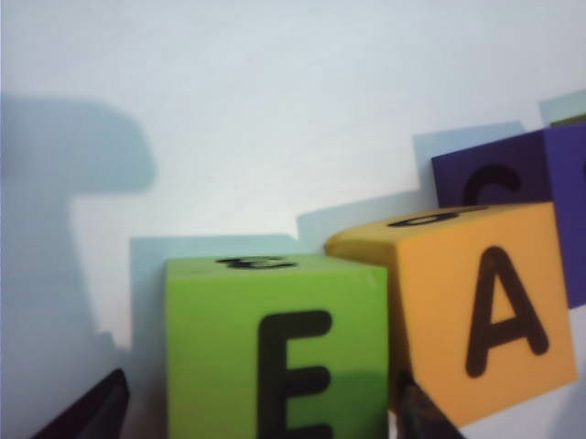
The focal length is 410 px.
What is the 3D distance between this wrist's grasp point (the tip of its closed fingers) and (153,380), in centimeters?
5.1

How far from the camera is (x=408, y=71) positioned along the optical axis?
0.157 metres

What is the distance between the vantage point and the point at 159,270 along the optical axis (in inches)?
5.10

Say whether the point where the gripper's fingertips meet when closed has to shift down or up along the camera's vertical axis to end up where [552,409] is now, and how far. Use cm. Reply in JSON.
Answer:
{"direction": "down", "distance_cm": 4.2}

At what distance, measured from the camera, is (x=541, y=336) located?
11.0 cm

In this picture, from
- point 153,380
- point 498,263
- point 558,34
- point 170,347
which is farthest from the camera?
point 558,34

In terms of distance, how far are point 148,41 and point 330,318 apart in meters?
0.101

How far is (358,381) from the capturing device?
0.310 ft

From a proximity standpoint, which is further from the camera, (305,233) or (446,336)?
(305,233)

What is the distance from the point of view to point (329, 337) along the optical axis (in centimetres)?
9.2

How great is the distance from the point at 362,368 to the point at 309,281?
0.024 metres

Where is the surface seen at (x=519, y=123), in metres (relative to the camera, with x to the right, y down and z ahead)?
(0.090, -0.040, 0.172)

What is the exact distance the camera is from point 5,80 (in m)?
0.118

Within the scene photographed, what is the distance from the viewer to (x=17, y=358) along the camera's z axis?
118 mm

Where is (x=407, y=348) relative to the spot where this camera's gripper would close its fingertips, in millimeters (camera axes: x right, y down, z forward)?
(35, -7, 4)

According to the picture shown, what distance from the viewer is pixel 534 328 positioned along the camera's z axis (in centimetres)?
11.0

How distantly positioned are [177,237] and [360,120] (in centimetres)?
7.6

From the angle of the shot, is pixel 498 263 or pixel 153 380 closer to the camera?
pixel 498 263

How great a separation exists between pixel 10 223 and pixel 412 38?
0.148 meters

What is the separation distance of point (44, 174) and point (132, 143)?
0.026 m

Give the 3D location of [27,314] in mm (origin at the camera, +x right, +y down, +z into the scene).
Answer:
(-78, 27, 119)

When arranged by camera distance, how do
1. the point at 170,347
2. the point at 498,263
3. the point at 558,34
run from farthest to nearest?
the point at 558,34
the point at 498,263
the point at 170,347

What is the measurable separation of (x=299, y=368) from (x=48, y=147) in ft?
0.312

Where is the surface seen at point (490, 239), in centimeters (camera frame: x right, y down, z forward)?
(4.8, 0.5, 10.6)

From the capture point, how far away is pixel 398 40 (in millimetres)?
156

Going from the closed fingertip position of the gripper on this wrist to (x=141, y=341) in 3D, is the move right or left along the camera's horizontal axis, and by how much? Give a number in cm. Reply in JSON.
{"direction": "left", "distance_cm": 4.0}

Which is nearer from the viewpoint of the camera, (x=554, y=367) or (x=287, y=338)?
(x=287, y=338)
